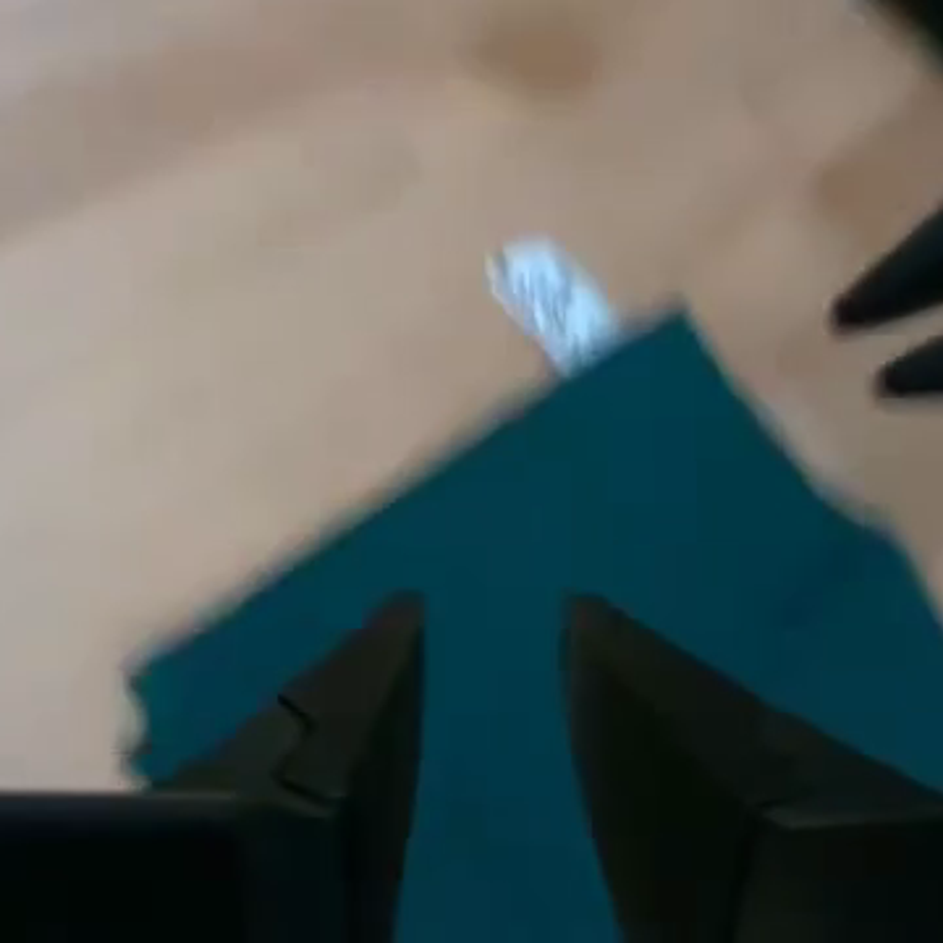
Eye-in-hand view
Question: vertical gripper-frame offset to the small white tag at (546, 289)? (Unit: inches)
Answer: up: 0.6 inches

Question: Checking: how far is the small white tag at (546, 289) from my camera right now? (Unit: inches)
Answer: 12.4 inches

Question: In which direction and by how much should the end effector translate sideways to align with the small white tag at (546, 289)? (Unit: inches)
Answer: right: 1.5 inches

